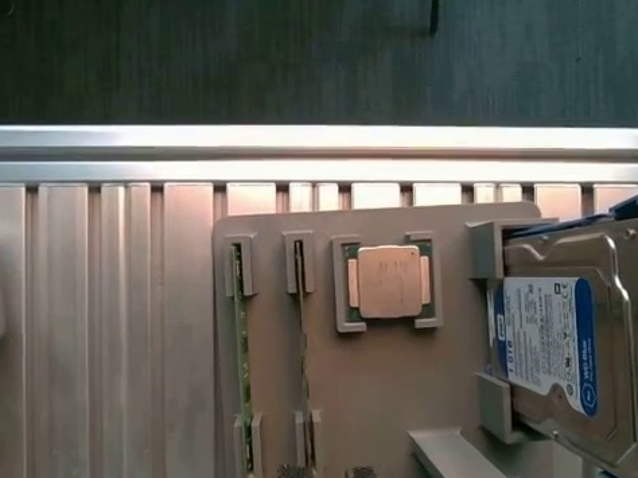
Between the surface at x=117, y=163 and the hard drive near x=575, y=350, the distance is 28.2 centimetres.
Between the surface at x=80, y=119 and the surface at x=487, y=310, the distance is 109.2 centimetres.
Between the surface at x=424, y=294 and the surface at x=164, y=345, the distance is 16.6 centimetres.
